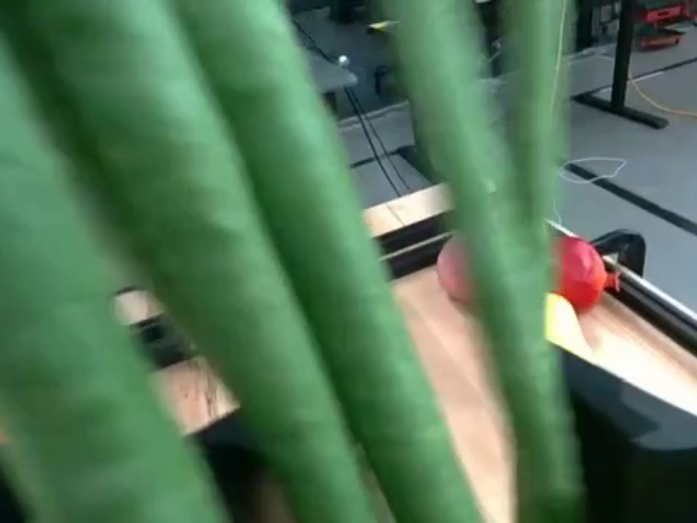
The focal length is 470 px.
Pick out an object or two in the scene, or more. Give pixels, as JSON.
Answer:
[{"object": "strands", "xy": [289, 260]}]

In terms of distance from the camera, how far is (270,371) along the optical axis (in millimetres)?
56

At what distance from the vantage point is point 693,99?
9.242ft

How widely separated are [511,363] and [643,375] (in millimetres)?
405

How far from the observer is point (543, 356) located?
0.067 m

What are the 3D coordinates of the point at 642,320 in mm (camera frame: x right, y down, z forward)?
(288, 58, 435)

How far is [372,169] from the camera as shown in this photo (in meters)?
2.910

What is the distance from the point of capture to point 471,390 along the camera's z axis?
415 millimetres

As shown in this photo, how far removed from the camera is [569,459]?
6.7cm

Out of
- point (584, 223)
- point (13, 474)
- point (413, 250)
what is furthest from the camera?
point (584, 223)

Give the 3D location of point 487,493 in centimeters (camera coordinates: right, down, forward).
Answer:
(10.3, 17.1, 33.8)

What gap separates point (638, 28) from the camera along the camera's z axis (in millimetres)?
3568

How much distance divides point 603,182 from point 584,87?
1437 millimetres

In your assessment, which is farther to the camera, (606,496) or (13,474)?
(606,496)

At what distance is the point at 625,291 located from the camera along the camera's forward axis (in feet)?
1.492

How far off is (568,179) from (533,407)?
102.91 inches

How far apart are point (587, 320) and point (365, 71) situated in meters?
3.376

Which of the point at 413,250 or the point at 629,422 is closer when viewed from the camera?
the point at 629,422
